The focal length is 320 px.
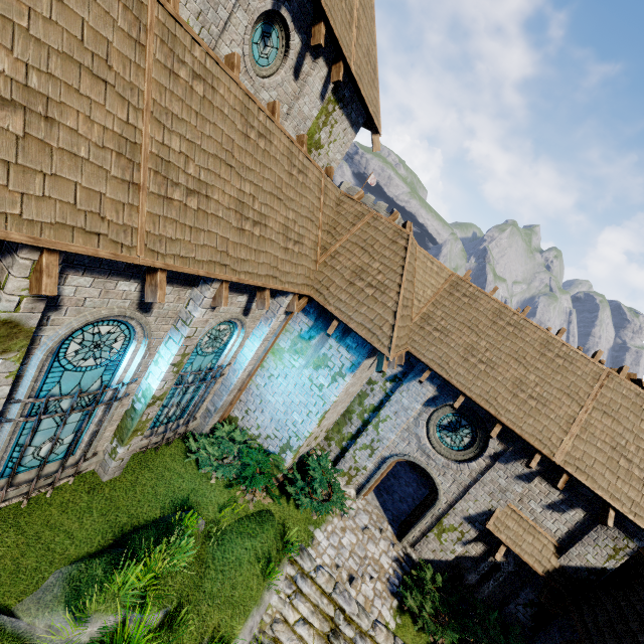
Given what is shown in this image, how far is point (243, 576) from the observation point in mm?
7777

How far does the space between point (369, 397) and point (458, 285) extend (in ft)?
18.1

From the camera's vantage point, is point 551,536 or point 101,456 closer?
point 101,456

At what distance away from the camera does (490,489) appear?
10.6 m

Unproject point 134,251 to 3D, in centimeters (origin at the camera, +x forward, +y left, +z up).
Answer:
(454, 265, 100)

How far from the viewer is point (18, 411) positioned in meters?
5.11

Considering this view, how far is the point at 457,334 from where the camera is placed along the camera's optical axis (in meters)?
11.5

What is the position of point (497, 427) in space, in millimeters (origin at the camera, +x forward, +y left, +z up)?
(10180, -5551, -3324)

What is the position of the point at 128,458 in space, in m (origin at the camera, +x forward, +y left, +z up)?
(7.84, 4.71, -3.32)

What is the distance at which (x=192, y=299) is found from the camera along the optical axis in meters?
6.52

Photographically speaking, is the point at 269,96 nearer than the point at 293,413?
Yes

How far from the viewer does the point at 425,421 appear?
1146 cm

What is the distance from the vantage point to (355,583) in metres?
9.52

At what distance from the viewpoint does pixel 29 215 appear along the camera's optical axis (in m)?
3.42

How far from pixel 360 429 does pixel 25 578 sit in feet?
31.7

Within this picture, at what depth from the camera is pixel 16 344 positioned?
4.12 m

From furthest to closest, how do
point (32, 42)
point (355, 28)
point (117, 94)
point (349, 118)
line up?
point (349, 118)
point (355, 28)
point (117, 94)
point (32, 42)

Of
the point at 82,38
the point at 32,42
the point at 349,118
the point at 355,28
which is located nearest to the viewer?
the point at 32,42

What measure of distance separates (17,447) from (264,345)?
5638mm

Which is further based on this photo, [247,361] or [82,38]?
[247,361]

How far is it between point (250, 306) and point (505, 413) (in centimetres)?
860

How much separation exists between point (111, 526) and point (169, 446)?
2.54 metres

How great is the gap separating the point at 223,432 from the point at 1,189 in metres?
8.69
